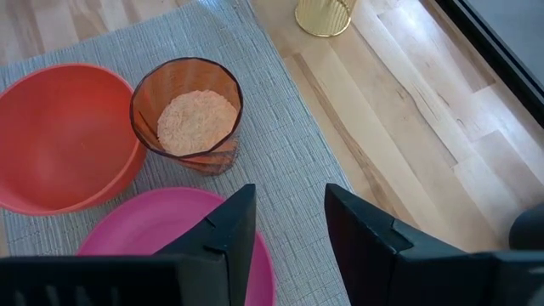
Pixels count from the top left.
Measured point to point, the surface at 412,209 and the surface at 166,154 are 0.267 m apart.
Of the surface at 51,204 and the surface at 412,209, the camera is farther from the surface at 412,209.
The distance between the camera and the surface at 177,46 comes out to 0.368 m.
From where the picture was taken, the surface at 277,240 is about 0.293 m away.
The surface at 177,46 and the surface at 51,204 are 0.237 m apart.
The z-distance from the camera to the surface at 171,150 is 0.239 m.
As for the surface at 221,228 and the surface at 166,154, the farther away is the surface at 166,154.
